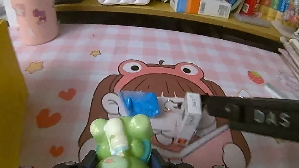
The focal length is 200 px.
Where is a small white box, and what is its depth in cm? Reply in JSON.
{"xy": [191, 119], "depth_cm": 19.2}
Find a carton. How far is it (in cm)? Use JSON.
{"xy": [199, 3], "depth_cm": 40.2}
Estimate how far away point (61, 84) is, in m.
0.290
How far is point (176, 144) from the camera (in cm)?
22.4
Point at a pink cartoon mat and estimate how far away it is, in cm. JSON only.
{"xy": [150, 50], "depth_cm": 36.5}
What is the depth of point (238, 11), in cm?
45.7
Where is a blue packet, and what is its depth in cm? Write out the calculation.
Pixel: (141, 103)
Endpoints: (121, 103), (158, 105)
Span in pixels = √((158 - 121)² + (105 - 103)²) = 37 px
True span ≈ 4.4 cm
Depth = focal length × true span / span in pixels = 200 × 4.4 / 37 = 23.8 cm
